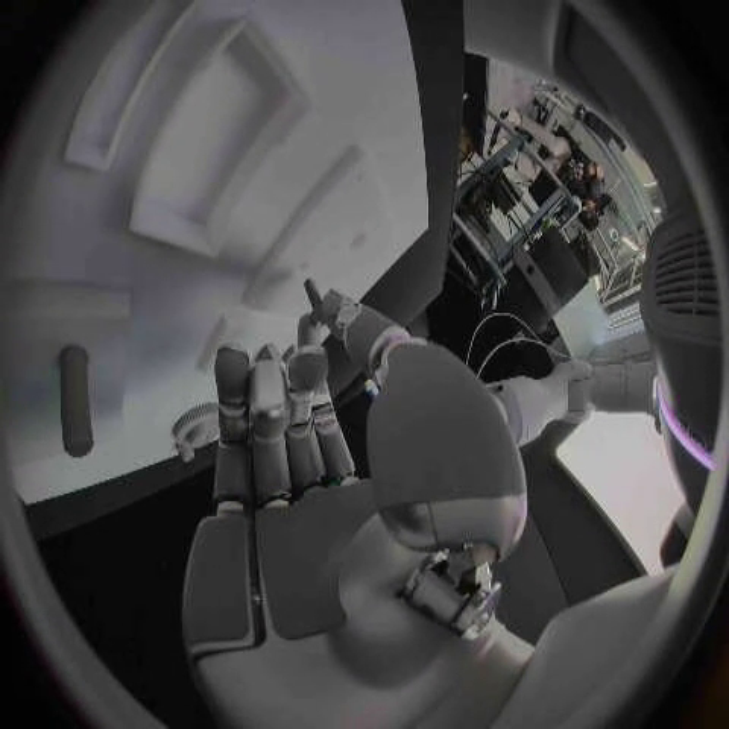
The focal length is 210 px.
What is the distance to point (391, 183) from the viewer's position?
13.6 cm

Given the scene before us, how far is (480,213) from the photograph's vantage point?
85.3 cm

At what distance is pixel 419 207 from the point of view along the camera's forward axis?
7.41 inches

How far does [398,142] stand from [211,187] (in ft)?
0.39

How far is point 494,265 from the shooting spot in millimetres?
801

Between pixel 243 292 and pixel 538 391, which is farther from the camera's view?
pixel 538 391

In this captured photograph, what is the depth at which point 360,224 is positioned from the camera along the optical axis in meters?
0.15

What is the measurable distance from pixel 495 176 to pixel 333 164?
1.18 meters

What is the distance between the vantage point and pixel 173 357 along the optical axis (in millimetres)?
112

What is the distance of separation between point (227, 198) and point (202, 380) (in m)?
0.14

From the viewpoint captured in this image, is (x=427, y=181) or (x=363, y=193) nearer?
(x=363, y=193)

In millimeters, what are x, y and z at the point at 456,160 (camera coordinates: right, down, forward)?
(103, -172, 160)

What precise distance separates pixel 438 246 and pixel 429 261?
0.103 ft

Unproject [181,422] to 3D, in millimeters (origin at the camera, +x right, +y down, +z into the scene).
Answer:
(-182, 49, 160)

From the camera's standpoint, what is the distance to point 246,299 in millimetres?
131

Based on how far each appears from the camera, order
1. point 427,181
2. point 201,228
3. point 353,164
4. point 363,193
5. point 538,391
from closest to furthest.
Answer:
point 201,228 → point 353,164 → point 363,193 → point 427,181 → point 538,391

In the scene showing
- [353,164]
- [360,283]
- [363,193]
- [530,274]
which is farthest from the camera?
[530,274]

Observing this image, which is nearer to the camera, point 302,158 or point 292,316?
point 302,158

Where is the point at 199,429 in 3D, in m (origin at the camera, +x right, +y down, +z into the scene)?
(-0.171, 0.056, 0.177)

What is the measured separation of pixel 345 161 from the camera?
98mm

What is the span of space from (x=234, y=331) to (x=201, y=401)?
0.09 m

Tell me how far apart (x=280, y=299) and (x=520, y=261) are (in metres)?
1.16

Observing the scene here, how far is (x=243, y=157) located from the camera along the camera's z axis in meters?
0.06
